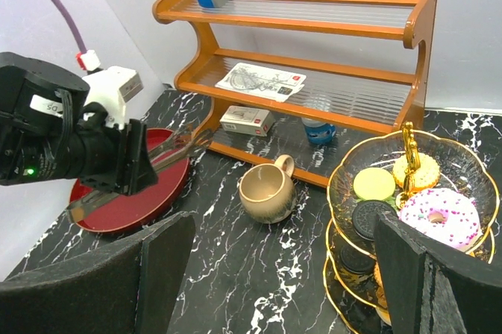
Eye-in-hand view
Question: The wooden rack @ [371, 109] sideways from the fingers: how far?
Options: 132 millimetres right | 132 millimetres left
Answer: 132 millimetres right

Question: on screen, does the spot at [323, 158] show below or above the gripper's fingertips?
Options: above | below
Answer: above

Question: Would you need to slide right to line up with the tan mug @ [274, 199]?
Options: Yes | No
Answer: No

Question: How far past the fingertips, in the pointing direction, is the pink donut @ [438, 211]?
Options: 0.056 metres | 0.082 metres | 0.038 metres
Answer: 0.082 metres

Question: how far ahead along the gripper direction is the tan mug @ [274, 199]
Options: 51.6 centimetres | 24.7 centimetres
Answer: 24.7 centimetres

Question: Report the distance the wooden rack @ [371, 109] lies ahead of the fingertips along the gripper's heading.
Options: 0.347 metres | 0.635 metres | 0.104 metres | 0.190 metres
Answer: 0.347 metres

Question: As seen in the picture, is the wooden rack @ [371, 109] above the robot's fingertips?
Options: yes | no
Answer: yes

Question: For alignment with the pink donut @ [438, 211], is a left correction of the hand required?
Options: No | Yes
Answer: No

